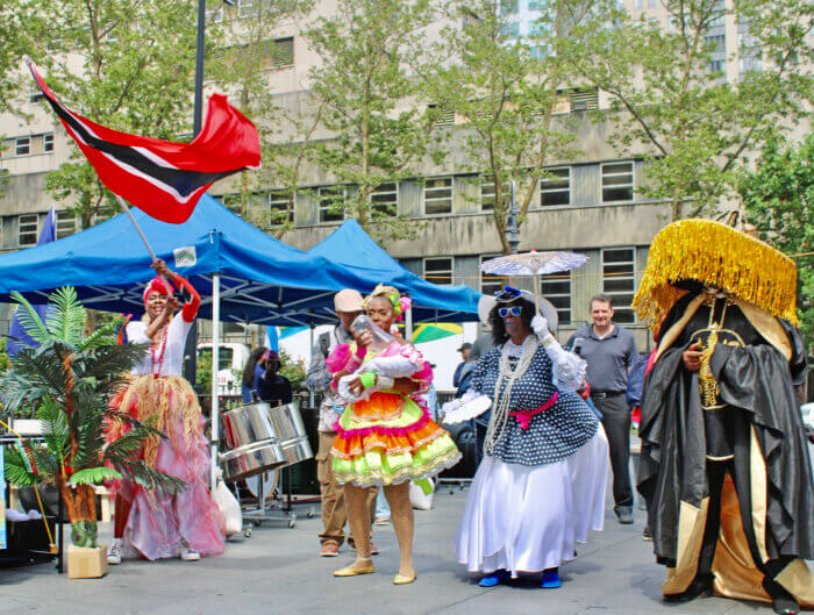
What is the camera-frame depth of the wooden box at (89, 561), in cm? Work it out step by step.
Edge pixels: (66, 563), (107, 563)
Real size across the line of sight ~ 27.6 cm
Apparent size = 107 - 66 = 41 px
Focal length ~ 940 px
Distance from the camera = focal length * real size / apparent size = 940 * 27.6 / 41 = 632.8 cm
